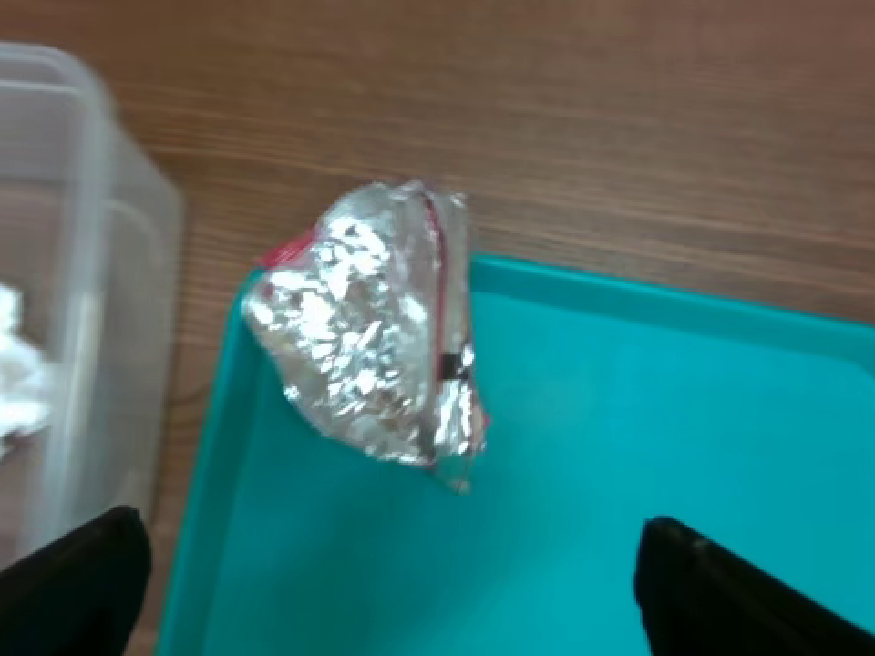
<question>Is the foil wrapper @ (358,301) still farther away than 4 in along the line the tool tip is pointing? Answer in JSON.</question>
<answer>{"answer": true}</answer>
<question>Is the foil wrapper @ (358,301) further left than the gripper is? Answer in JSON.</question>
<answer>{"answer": true}</answer>
